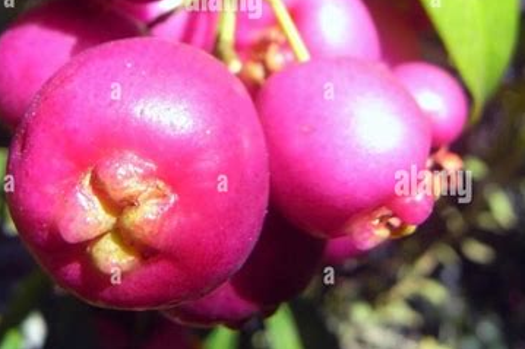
Query: need width of the glossy pink fruit at (141, 175)
In mm, please. Roughly is fine.
Result: roughly 20 mm
Query: Tell me how far into the scene the cluster of pink berries at (157, 81) sits, measured from the camera. In mm, please. Roughly is fine.
Result: roughly 105 mm
Query: What's the as-the-crow-flies distance from the glossy pink fruit at (141, 175) to the cluster of pink berries at (157, 81), in mm? Roughly is fine.
Result: roughly 7 mm
